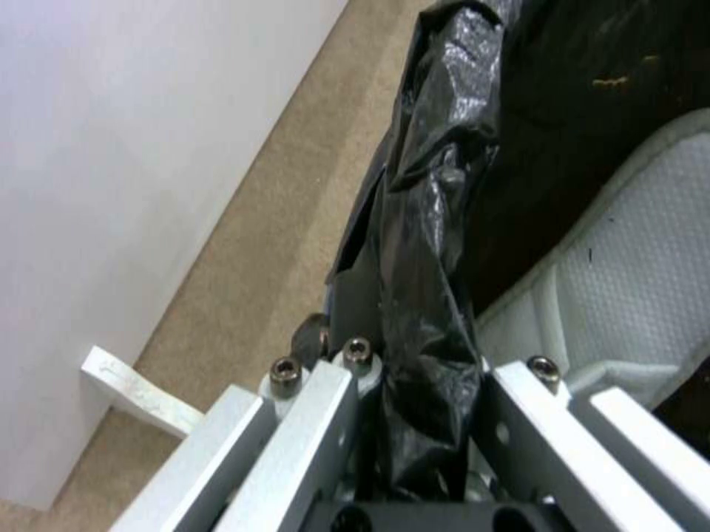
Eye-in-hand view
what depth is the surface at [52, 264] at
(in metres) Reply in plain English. The distance from the camera to the surface at [52, 264] is 0.33 m.
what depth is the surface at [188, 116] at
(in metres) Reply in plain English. The distance from the camera to the surface at [188, 116] is 0.47 m.
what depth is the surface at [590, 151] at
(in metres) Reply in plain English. The distance from the camera to the surface at [590, 151] is 0.19 m.
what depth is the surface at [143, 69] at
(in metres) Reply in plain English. The distance from the camera to the surface at [143, 69] is 0.38 m.
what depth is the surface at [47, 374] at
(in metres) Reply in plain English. The distance from the camera to the surface at [47, 374] is 0.36 m.
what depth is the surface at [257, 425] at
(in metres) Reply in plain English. The distance from the camera to the surface at [257, 425] is 0.08 m.
